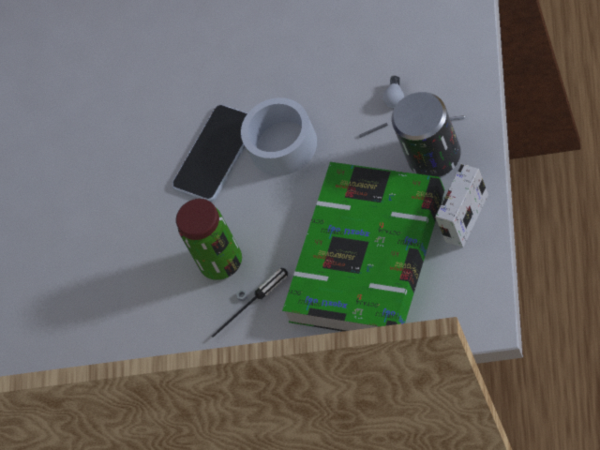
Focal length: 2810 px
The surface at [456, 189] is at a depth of 3.67 meters.
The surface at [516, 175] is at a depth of 4.72 meters.
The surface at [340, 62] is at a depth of 3.89 meters.
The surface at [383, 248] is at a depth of 3.69 meters.
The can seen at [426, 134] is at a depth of 3.67 meters.
